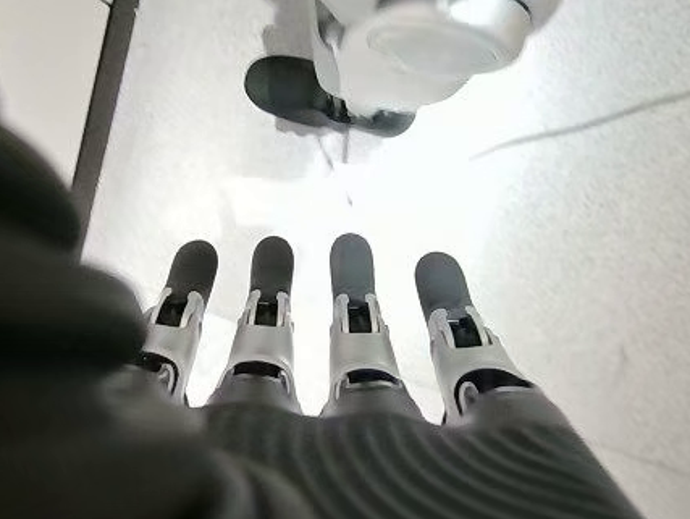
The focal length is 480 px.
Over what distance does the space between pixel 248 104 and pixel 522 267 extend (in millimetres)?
344

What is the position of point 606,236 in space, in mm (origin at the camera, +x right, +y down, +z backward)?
(265, -23, -541)

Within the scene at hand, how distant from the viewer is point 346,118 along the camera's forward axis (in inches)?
19.49

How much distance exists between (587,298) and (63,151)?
549 millimetres

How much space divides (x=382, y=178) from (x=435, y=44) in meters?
0.30

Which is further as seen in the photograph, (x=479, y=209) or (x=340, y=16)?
(x=479, y=209)

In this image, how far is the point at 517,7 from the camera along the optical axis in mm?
216

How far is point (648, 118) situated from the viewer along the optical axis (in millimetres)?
528

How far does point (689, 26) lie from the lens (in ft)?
1.70

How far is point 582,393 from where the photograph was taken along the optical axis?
56.3 cm

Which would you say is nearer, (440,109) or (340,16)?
(340,16)

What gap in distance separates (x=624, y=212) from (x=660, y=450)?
0.850ft

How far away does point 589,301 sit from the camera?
0.55 meters

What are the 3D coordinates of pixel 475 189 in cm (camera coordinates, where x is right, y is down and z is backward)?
(13.5, -7.4, -53.5)

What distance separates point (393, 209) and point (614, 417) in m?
0.33

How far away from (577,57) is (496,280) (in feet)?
0.77

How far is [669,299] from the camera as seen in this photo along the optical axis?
0.55m

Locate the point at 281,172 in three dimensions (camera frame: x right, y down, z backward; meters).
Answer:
(-0.071, -0.098, -0.532)

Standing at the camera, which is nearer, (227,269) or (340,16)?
(340,16)

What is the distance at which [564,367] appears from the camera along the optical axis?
559 millimetres

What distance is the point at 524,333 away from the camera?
1.822 ft
